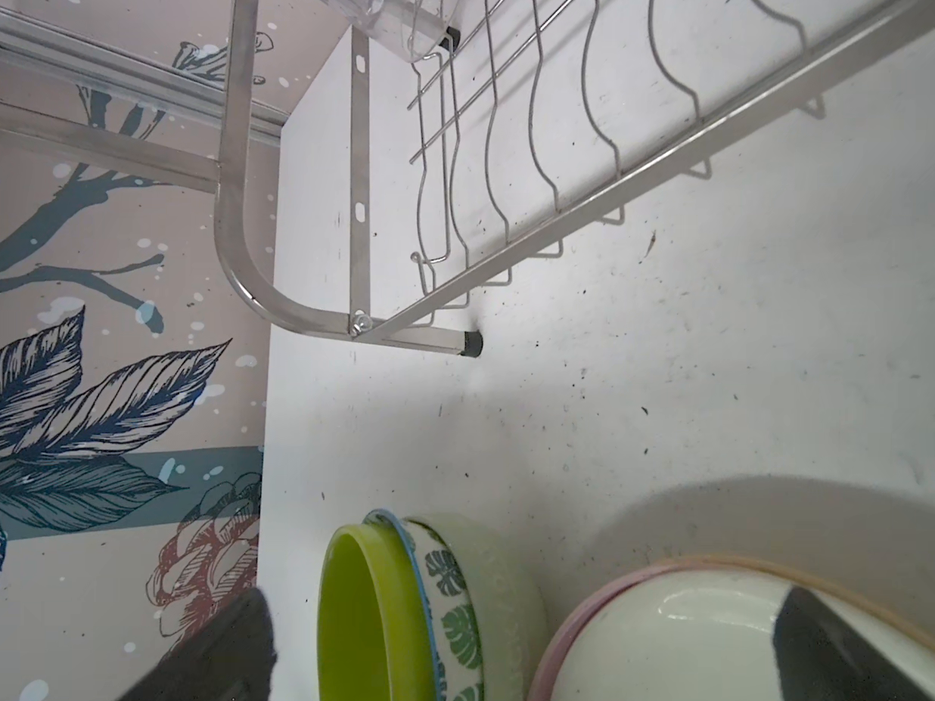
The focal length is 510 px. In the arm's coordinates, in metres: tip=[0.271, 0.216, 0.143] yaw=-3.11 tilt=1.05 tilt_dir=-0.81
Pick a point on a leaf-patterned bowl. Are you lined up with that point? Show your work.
Leaf-patterned bowl: at (455, 623)
Going straight down, the gripper lands at: (804, 535)
Offset right in the picture ≈ -0.108 m
Offset up in the picture ≈ -0.035 m
Picture right, in the arm's axes = (cos(yaw), sin(yaw)) = (cos(-3.11), sin(-3.11)) = (-1.000, -0.032)
Picture up, in the arm's axes = (-sin(yaw), cos(yaw)) = (0.032, -1.000)
Move = offset right × picture right + offset up × picture up = -0.108 × (-1.000, -0.032) + (-0.035) × (0.032, -1.000) = (0.107, 0.038) m
Goal = tip + move = (0.271, 0.216) + (0.107, 0.038) = (0.378, 0.254) m
Distance to move = √(0.107² + 0.038²) = 0.114 m
Lined up (within 0.02 m)? 0.114 ≥ 0.02, so no
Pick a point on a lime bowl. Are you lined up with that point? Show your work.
Lime bowl: at (368, 653)
Going straight down, the gripper lands at: (804, 535)
Offset right in the picture ≈ -0.198 m
Offset up in the picture ≈ -0.068 m
Picture right, in the arm's axes = (cos(yaw), sin(yaw)) = (cos(-3.11), sin(-3.11)) = (-1.000, -0.032)
Picture up, in the arm's axes = (-sin(yaw), cos(yaw)) = (0.032, -1.000)
Move = offset right × picture right + offset up × picture up = -0.198 × (-1.000, -0.032) + (-0.068) × (0.032, -1.000) = (0.196, 0.074) m
Goal = tip + move = (0.271, 0.216) + (0.196, 0.074) = (0.467, 0.290) m
Distance to move = √(0.196² + 0.074²) = 0.210 m
Lined up (within 0.02 m)? 0.210 ≥ 0.02, so no
